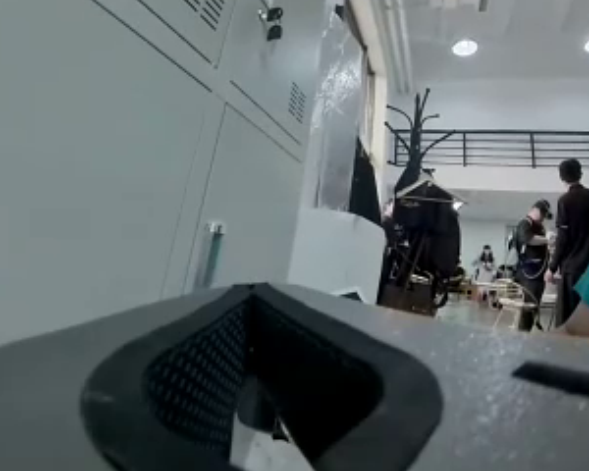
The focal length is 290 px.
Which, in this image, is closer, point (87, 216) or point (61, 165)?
point (61, 165)

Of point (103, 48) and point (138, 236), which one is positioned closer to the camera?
point (103, 48)

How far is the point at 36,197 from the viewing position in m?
0.16

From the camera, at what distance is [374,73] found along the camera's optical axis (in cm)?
548.8

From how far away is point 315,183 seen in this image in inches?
29.55

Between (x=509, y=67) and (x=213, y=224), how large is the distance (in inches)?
261.17

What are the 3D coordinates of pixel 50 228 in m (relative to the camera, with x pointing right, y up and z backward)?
(-0.174, -0.006, -0.176)

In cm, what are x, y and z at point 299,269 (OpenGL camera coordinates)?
(0.9, -6.5, -58.1)

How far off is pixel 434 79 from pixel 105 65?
693.0 centimetres

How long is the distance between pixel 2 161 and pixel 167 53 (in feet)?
0.59

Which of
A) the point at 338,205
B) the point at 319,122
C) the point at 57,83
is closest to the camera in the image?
the point at 57,83

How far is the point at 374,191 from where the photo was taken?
1.47 m

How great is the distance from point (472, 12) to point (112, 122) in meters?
5.89

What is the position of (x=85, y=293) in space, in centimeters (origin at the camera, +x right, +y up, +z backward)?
(-16.6, -5.8, -21.5)

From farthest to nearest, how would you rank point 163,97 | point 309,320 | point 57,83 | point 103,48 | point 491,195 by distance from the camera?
1. point 491,195
2. point 163,97
3. point 103,48
4. point 57,83
5. point 309,320

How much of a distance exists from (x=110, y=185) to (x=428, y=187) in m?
1.38

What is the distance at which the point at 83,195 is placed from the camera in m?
0.19

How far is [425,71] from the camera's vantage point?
5.38m

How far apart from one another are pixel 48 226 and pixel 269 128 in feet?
1.13

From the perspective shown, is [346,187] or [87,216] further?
[346,187]

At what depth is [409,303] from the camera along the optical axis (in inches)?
51.92

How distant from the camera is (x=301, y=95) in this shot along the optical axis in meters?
0.53

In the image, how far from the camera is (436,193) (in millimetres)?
1349
